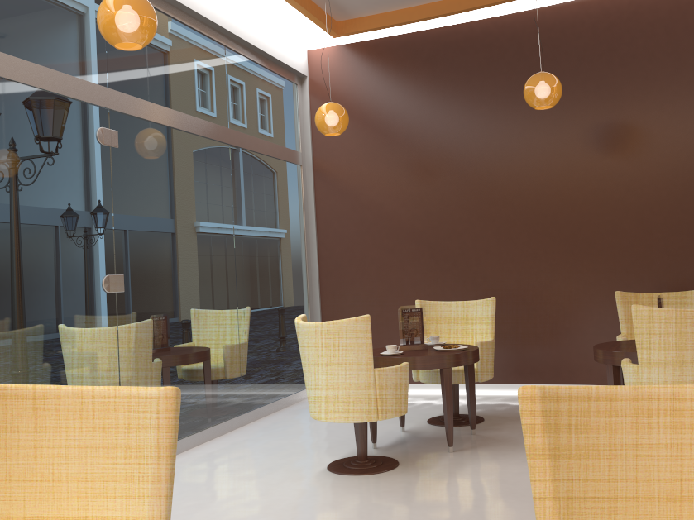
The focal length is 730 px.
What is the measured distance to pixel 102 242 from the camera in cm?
490

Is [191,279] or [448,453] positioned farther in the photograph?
[191,279]

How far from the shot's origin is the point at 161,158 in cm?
559

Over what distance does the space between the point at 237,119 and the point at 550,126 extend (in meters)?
3.02

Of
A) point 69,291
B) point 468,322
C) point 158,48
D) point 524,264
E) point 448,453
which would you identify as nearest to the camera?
point 69,291

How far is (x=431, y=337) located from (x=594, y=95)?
2.98 meters

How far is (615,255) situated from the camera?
6823mm

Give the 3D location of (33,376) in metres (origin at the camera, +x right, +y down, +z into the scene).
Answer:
(-1.81, 0.67, 4.29)

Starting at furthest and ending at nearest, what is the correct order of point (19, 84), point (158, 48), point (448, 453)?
point (158, 48) → point (448, 453) → point (19, 84)

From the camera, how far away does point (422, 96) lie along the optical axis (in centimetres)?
765

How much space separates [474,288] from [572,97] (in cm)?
210

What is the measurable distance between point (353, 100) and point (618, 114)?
275 centimetres

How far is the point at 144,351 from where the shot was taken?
5.26 metres

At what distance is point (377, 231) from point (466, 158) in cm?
122

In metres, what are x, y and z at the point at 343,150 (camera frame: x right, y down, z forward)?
(-0.04, -1.19, 7.98)

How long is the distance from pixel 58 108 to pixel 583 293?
4877 mm

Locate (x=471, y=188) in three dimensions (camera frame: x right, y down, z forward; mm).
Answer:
(1276, -735, 7450)

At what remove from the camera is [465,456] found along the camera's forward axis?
498 centimetres

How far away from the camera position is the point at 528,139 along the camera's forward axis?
23.6 ft

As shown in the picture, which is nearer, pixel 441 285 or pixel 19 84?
pixel 19 84

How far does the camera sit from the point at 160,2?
567cm

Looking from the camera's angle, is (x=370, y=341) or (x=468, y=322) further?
(x=468, y=322)

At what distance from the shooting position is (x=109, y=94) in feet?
16.5
